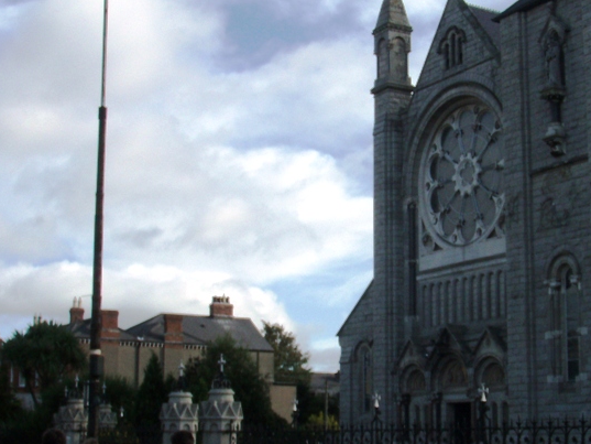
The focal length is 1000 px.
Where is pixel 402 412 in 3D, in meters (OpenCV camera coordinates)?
(4.27, 7.63, 39.63)

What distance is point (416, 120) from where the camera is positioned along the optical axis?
138 feet

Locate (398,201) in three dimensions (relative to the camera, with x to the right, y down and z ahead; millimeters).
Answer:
(4458, -904, 42904)

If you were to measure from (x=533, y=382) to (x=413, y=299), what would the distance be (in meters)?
9.47

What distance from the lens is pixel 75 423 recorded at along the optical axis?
28.5 meters

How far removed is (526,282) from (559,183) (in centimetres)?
353

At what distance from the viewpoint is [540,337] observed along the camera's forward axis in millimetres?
32847

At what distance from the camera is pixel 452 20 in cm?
4071

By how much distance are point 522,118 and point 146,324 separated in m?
43.4

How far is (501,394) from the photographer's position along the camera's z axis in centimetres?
3540

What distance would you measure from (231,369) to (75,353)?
8191 millimetres

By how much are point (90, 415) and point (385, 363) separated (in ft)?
79.1

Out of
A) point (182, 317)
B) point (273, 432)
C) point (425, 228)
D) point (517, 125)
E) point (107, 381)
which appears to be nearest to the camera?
point (273, 432)

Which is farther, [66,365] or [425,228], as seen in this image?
[66,365]

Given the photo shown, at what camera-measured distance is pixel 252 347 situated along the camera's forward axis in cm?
7229

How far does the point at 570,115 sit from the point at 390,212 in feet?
37.9

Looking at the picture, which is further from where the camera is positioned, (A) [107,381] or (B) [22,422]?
(A) [107,381]

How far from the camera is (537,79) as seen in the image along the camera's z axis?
34.3 m

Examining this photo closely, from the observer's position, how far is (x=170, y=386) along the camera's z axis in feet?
163

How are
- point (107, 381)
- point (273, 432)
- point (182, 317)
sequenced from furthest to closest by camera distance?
1. point (182, 317)
2. point (107, 381)
3. point (273, 432)

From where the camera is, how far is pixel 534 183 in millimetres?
34020

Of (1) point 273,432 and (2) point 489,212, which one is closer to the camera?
(1) point 273,432

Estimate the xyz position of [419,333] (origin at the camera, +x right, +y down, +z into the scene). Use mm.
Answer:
(5113, 4572, 40763)
